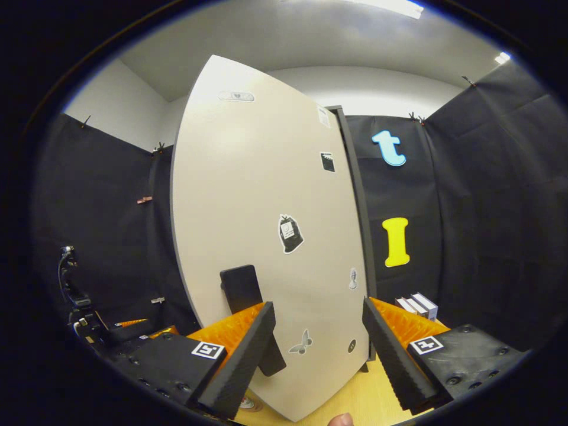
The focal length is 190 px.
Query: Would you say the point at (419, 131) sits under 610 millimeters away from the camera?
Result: no
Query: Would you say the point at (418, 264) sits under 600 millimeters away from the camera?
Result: no
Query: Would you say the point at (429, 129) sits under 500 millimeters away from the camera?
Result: no
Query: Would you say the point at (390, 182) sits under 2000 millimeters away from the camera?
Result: yes
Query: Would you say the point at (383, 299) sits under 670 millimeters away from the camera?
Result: no
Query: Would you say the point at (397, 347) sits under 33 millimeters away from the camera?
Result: no
